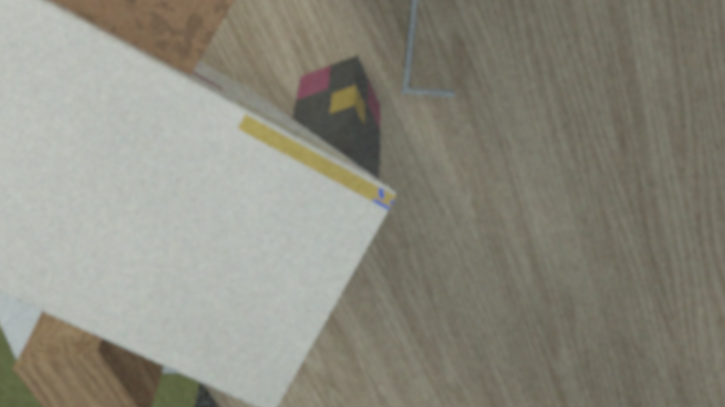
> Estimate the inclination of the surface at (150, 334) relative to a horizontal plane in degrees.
28°
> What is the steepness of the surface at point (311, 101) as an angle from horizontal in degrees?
90°
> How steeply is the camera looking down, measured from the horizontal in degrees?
54°
